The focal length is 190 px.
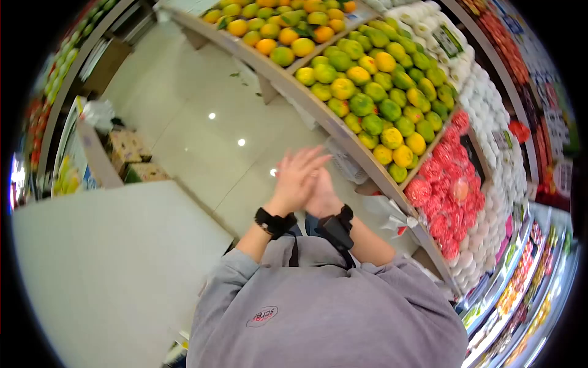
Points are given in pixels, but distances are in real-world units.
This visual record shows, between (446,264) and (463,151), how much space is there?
0.564m

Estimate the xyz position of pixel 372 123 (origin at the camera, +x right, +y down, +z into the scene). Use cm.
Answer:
(23.6, -23.7, 52.9)

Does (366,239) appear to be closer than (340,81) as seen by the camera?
Yes

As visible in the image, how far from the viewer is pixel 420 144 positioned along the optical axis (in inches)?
21.57

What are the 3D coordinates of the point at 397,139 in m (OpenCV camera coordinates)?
(0.326, -0.192, 0.535)

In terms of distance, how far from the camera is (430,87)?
1.593 feet

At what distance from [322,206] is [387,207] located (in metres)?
0.563

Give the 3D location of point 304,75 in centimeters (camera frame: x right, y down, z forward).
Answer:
(2.3, -41.3, 53.6)

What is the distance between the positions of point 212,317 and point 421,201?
0.719 metres

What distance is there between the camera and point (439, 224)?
24.12 inches

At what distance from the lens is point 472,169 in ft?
1.941

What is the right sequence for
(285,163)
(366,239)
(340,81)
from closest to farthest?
(366,239) → (285,163) → (340,81)

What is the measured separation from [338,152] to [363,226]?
0.821 m

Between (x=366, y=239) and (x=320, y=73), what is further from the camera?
(x=320, y=73)

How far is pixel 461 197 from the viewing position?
554 millimetres

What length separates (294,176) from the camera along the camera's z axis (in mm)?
370

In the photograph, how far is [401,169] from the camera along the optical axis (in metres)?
0.598

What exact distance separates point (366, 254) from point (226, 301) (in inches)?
10.49

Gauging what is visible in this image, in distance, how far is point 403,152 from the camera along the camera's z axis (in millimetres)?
555

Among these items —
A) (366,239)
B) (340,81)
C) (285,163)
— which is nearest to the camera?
(366,239)

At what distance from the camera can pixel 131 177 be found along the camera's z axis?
0.835 meters

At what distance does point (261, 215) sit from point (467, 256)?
1082 mm
